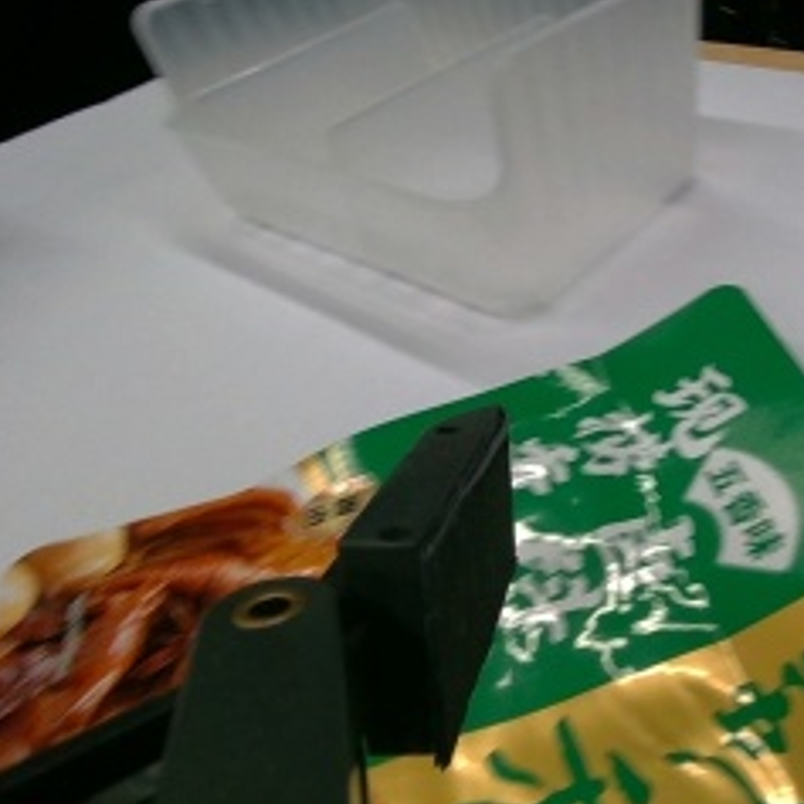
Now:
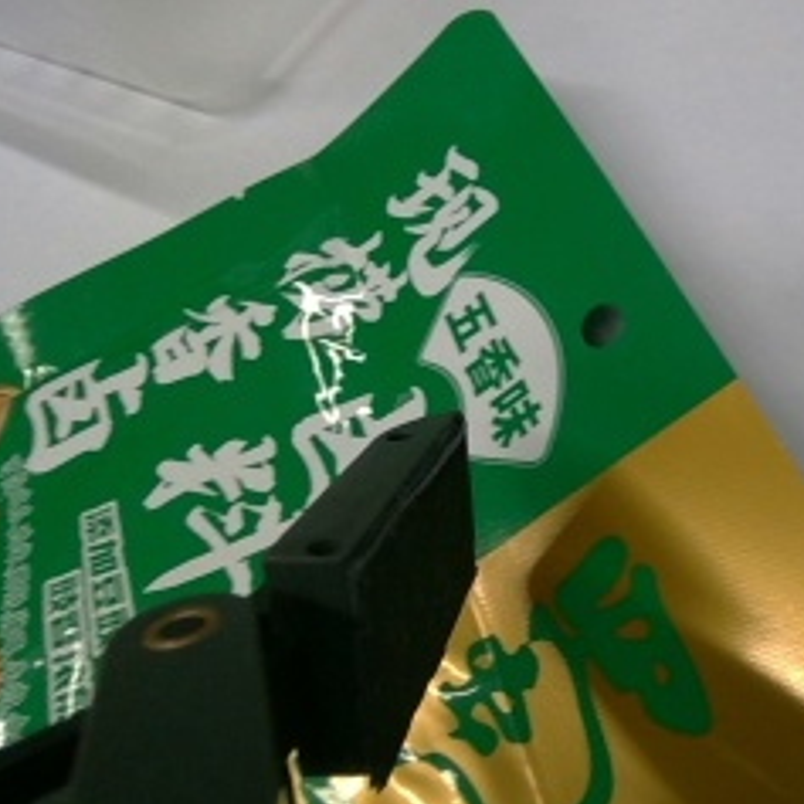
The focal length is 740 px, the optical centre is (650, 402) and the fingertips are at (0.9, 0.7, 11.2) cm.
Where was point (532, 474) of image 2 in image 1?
[780, 578]
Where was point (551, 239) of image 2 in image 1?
[785, 431]
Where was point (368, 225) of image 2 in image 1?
[639, 407]
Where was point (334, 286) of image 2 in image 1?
[615, 443]
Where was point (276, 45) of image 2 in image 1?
[550, 279]
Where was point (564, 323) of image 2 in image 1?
[799, 486]
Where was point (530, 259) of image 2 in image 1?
[771, 443]
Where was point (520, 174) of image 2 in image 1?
[760, 388]
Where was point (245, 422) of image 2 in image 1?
[559, 522]
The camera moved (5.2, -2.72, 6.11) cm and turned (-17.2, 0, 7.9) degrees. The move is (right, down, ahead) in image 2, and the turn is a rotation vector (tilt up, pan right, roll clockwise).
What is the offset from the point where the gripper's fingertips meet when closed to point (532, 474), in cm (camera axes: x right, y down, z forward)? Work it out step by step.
Same point in image 1: (780, 578)
Lens distortion: small
Without the rotation = (780, 578) rotated by (17.2, 0, -7.9) degrees = (784, 334)
Disparity in x = 784 - 532 = 252 px
Pixels from centre = 784 - 650 = 134 px
Depth = (focal length * move right - pixels from centre * move ahead) / disparity = (740 * 5.2 - 134 * 6.11) / 252 = (3848 - 818.74) / 252 = 3029.26 / 252 = 12.0 cm
Right of the camera = (x - centre x) * depth / focal length = (532 - 650) * 12.0 / 740 = -1.9 cm
Down from the camera = (y - centre y) * depth / focal length = (474 - 402) * 12.0 / 740 = 1.2 cm
Offset = (right, down, depth) - fingertips = (-1.9, 1.2, 12.0) - (0.9, 0.7, 11.2) = (-2.8, 0.5, 0.8) cm
Would the fingertips close on that exact spot? maybe
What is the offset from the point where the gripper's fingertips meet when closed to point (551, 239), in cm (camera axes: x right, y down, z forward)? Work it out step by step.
Same point in image 1: (785, 431)
Lens distortion: small
Without the rotation = (785, 431) rotated by (17.2, 0, -7.9) degrees = (777, 185)
Disparity in x = 777 - 551 = 226 px
Pixels from centre = 777 - 650 = 127 px
Depth = (focal length * move right - pixels from centre * move ahead) / disparity = (740 * 5.2 - 127 * 6.11) / 226 = (3848 - 775.97) / 226 = 3072.03 / 226 = 13.6 cm
Right of the camera = (x - centre x) * depth / focal length = (551 - 650) * 13.6 / 740 = -1.8 cm
Down from the camera = (y - centre y) * depth / focal length = (239 - 402) * 13.6 / 740 = -3.0 cm
Offset = (right, down, depth) - fingertips = (-1.8, -3.0, 13.6) - (0.9, 0.7, 11.2) = (-2.7, -3.7, 2.4) cm
Would the fingertips close on that exact spot? no
